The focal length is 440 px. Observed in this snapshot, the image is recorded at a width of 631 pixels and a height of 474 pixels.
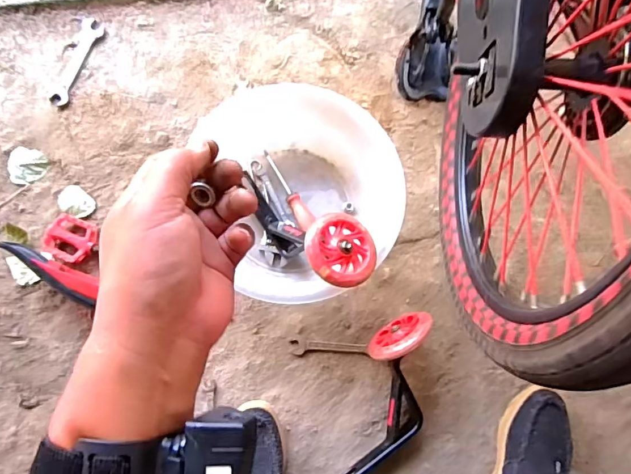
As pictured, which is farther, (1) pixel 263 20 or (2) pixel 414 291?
(1) pixel 263 20

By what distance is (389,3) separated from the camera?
916mm

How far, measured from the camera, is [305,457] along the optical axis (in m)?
0.69

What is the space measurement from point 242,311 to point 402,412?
30.8 centimetres

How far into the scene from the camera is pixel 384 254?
678 mm

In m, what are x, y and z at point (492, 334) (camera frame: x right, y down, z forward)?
(0.156, 0.088, 0.396)

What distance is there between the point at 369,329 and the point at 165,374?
1.826 feet

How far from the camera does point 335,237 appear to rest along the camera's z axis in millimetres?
641

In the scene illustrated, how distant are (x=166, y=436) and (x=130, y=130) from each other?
71.0cm

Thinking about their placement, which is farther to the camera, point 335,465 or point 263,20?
point 263,20

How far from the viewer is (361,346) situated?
2.387ft

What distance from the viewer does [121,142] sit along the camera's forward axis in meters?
0.80

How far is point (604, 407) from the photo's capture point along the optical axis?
0.72 metres

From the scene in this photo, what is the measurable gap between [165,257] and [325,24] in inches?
31.37

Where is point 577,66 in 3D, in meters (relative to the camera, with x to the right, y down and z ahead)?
(0.214, -0.138, 0.393)

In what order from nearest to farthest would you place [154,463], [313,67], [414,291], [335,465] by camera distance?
[154,463], [335,465], [414,291], [313,67]

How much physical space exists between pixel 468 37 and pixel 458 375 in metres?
0.52

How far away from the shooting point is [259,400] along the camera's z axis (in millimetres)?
682

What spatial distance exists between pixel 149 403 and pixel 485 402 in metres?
0.64

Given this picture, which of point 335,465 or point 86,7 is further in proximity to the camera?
point 86,7

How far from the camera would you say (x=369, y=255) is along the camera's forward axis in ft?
2.13

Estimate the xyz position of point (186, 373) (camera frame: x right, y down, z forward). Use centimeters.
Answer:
(-7.1, 7.5, 23.4)

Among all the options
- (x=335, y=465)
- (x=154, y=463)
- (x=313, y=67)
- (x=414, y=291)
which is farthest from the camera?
(x=313, y=67)
